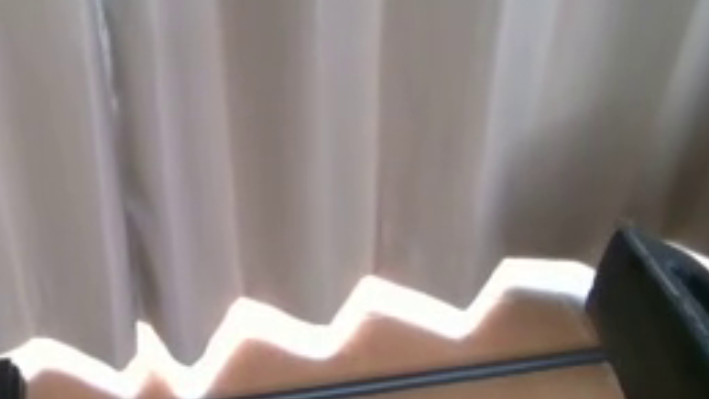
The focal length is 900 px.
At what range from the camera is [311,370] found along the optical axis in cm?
107.1

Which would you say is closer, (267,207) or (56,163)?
(56,163)

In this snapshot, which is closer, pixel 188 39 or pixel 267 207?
pixel 188 39

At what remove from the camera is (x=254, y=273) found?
3.469ft

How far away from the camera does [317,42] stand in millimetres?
862

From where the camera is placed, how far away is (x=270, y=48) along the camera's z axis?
34.59 inches

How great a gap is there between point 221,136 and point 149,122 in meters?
0.100

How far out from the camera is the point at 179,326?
1000 millimetres

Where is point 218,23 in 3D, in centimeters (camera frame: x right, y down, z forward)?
(-13.1, -16.6, 86.7)

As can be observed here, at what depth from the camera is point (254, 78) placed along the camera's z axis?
35.48 inches

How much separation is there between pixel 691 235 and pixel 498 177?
324mm

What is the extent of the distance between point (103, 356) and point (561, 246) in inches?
22.97

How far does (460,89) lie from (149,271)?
0.373 m

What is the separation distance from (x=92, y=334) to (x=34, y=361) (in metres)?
0.103

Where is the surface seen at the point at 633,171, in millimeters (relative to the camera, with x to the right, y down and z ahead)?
(310, -28, 1104)

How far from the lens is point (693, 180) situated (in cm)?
114.9

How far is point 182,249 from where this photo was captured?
94.9 centimetres

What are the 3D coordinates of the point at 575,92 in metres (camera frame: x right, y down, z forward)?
(0.237, -0.115, 1.069)

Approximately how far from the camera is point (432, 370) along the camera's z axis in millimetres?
1075

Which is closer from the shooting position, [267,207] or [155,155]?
[155,155]
